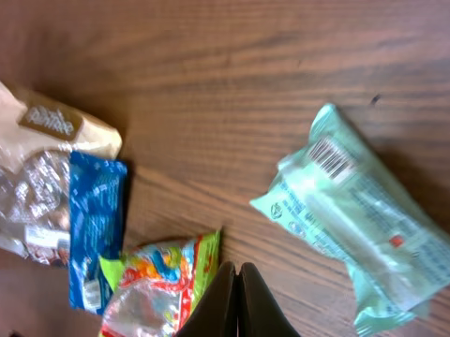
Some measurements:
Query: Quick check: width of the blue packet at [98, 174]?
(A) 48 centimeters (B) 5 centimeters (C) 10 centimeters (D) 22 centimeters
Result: (B)
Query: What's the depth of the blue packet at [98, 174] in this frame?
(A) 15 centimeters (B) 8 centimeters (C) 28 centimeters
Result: (C)
